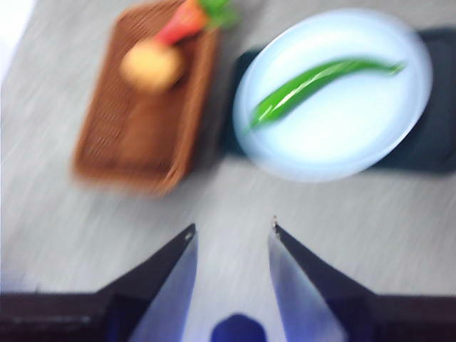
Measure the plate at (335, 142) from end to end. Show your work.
Physical span ≈ 22.2 cm
Opposite edges: (260, 167), (402, 24)
Span in pixels = √((402 − 260)² + (167 − 24)²) = 202 px
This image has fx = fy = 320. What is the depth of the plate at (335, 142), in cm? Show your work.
Depth = focal length × physical span ÷ span in pixels = 320 × 22.2 ÷ 202 = 35.2 cm
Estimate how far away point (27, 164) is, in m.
0.602
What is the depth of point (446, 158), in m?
0.297
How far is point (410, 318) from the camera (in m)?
0.053
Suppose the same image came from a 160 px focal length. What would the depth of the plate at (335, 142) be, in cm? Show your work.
Depth = focal length × physical span ÷ span in pixels = 160 × 22.2 ÷ 202 = 17.6 cm
